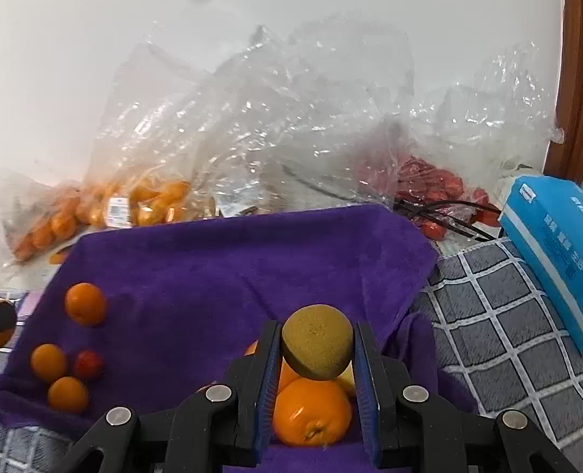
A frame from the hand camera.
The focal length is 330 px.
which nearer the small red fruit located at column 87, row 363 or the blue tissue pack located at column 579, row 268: blue tissue pack
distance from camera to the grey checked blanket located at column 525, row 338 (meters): 0.182
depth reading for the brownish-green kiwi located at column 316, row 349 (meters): 0.103
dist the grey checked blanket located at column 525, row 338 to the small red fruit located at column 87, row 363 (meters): 0.325
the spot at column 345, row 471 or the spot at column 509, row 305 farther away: spot at column 509, row 305
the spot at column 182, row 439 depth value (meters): 0.059
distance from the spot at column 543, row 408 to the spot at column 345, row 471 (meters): 0.131
